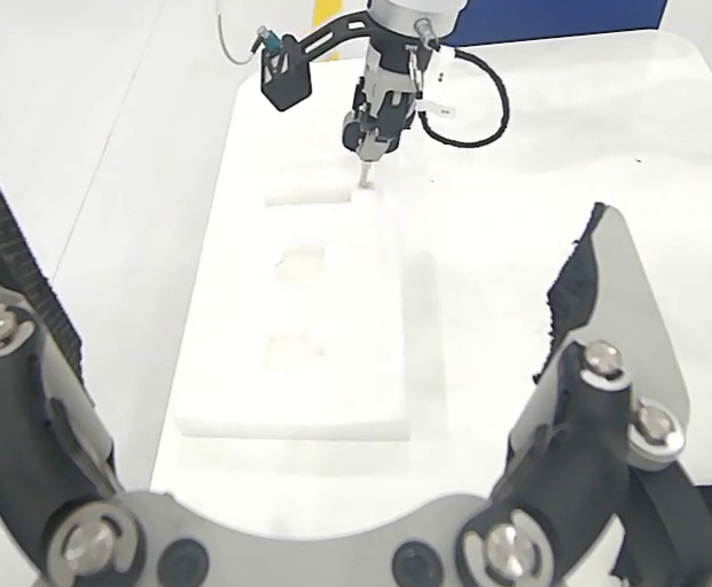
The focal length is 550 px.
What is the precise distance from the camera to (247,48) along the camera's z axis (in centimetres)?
169.7

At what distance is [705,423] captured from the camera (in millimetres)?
469

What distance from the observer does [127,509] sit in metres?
0.07

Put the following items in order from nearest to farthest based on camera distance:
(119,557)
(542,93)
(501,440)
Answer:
(119,557) → (501,440) → (542,93)

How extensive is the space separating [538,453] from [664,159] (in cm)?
61.5

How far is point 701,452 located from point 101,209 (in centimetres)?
142.0

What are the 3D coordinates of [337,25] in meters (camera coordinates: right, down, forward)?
(-0.013, -0.217, 0.420)

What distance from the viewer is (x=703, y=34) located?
1.50 metres

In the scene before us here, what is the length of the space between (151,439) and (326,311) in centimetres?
78.4

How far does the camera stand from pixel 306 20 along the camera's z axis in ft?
5.71

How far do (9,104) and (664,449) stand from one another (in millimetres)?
2160

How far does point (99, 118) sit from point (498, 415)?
1.60 m

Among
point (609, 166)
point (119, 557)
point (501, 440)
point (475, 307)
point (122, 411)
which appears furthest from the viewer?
point (122, 411)

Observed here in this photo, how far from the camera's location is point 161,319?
50.05 inches

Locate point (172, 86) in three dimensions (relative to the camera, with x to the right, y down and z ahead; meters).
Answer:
(-0.590, -0.656, 1.646)

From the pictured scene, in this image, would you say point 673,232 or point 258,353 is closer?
point 258,353

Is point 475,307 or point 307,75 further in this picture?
point 475,307

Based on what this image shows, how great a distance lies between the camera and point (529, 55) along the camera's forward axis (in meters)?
0.70

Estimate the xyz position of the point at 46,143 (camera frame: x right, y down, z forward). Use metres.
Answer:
(-0.979, -0.457, 1.599)

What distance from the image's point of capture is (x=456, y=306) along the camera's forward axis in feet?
1.78

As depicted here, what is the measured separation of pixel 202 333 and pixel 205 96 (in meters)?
1.30

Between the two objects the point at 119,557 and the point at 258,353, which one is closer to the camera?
the point at 119,557

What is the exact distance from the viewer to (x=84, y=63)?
1.77 m
